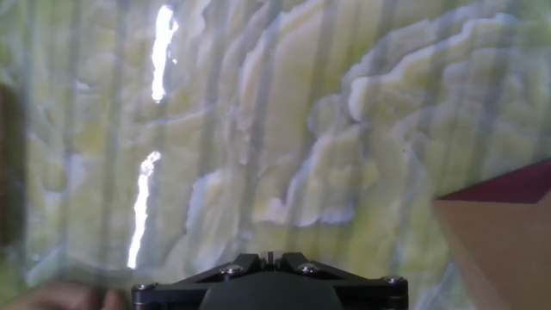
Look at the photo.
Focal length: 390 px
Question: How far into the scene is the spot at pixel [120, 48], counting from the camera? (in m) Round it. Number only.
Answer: 0.31

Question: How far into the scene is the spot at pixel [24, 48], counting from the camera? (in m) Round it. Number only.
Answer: 0.32

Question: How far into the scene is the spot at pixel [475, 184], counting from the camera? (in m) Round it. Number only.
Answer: 0.28

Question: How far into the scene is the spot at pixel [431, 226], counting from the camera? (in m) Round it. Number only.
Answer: 0.29

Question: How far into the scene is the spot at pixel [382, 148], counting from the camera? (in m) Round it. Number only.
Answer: 0.29

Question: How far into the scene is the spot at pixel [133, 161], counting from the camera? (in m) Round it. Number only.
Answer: 0.32

